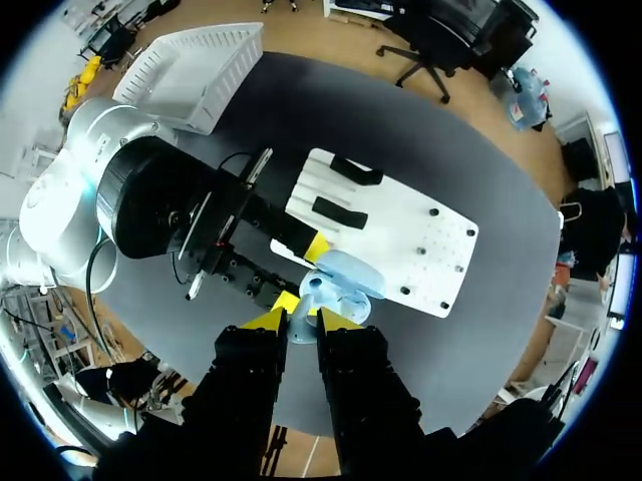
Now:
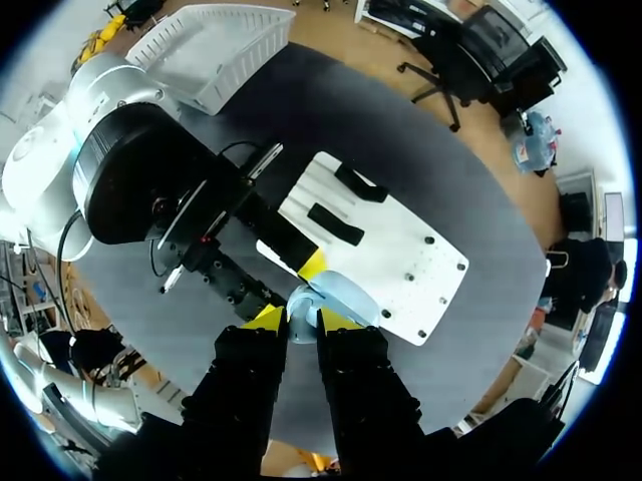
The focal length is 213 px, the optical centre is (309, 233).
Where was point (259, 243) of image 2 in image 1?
[273, 241]
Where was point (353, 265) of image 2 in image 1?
[364, 248]
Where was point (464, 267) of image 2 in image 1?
[474, 232]
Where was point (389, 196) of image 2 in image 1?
[385, 177]
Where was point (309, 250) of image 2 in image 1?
[310, 236]
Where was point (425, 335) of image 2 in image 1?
[448, 306]
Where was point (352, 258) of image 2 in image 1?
[362, 241]
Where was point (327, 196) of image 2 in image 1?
[327, 189]
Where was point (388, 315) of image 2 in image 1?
[407, 291]
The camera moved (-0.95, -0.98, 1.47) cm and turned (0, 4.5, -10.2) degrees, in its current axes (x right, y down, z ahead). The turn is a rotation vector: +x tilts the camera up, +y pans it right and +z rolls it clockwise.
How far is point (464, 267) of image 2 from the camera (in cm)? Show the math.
Match in image 1: (474, 232)
Lens distortion: too large to triangulate
Depth by eye ~ 26.4 cm
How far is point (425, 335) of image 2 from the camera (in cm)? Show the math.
Match in image 1: (448, 306)
Lens distortion: too large to triangulate
Depth by eye ~ 26.3 cm
